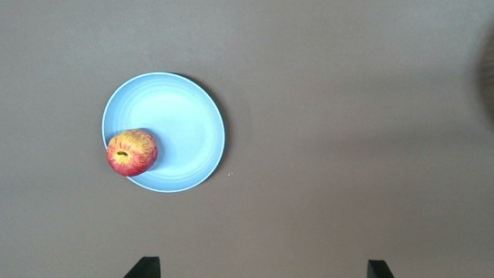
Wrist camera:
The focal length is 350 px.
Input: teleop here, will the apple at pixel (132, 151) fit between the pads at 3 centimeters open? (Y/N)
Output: N.
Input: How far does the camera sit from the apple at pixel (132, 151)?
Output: Roughly 54 centimeters from the viewpoint.
